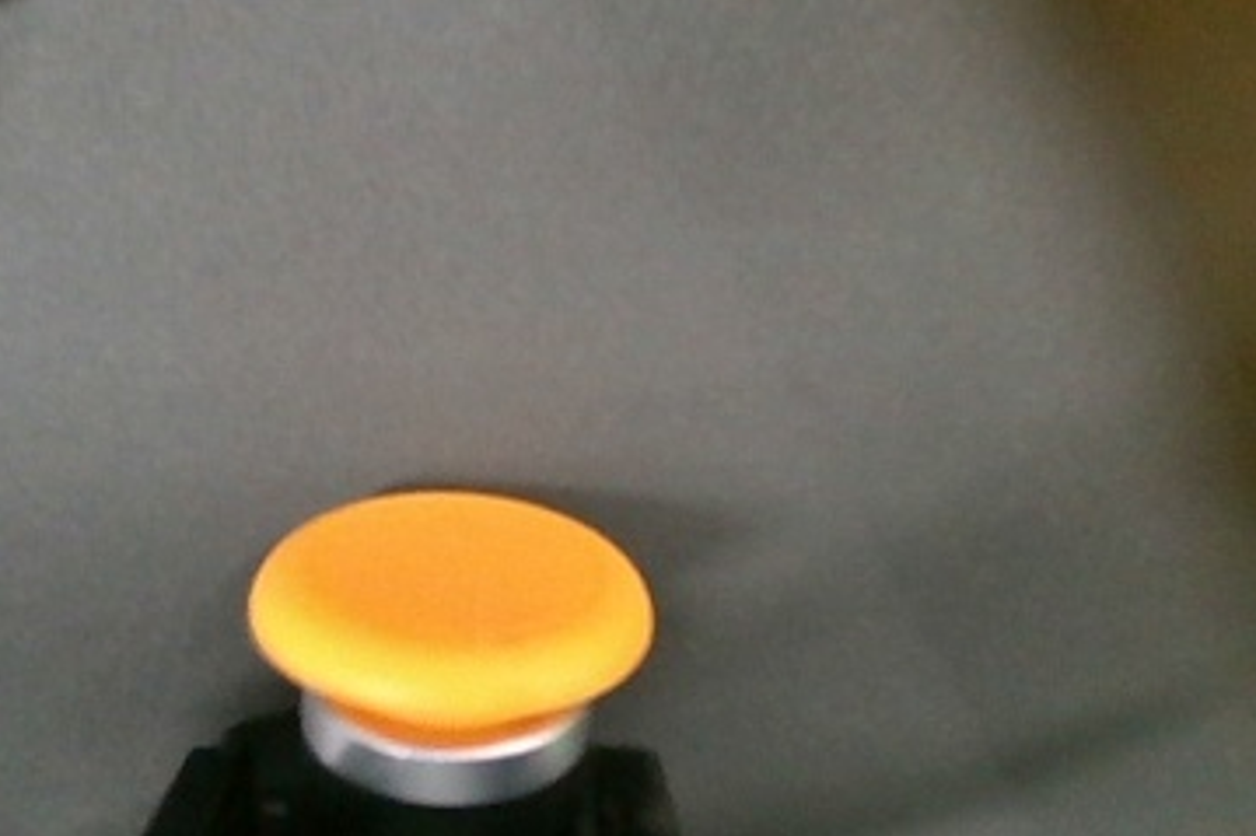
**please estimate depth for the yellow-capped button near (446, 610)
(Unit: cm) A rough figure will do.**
13 cm

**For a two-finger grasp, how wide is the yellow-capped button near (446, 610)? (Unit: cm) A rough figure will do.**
4 cm

